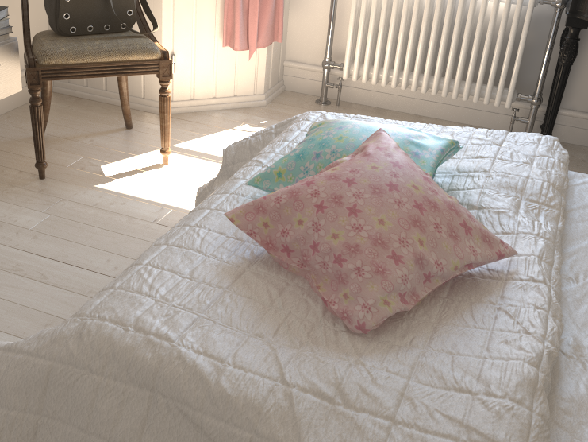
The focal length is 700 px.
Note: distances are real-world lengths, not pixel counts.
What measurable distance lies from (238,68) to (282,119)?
1.05 ft

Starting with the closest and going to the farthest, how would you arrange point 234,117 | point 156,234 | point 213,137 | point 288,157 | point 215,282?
point 215,282 → point 288,157 → point 156,234 → point 213,137 → point 234,117

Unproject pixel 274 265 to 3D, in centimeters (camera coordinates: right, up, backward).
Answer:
(-3, -8, -123)

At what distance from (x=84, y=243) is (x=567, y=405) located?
1.57 metres

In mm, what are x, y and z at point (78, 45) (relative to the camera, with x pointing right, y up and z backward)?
(-762, 618, -2413)

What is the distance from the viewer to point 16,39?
2.55 m

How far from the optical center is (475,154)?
1665 millimetres

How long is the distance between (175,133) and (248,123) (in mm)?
362

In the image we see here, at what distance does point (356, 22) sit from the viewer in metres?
3.28

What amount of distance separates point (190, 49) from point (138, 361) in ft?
7.75

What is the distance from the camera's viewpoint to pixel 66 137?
2.88 metres

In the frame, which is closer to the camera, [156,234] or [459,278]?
[459,278]

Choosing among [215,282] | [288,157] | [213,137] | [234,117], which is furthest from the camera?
[234,117]

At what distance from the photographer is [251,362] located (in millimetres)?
991

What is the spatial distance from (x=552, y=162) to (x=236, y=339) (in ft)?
3.15

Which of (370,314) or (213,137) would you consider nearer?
(370,314)

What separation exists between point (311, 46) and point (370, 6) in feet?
1.25

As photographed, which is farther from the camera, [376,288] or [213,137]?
[213,137]

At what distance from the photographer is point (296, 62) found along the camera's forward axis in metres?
3.57

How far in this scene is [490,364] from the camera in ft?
3.26

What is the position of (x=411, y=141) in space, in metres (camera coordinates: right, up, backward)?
(0.24, 0.17, -1.46)

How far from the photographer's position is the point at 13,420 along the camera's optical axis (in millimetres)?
1012

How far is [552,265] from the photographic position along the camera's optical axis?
1266mm
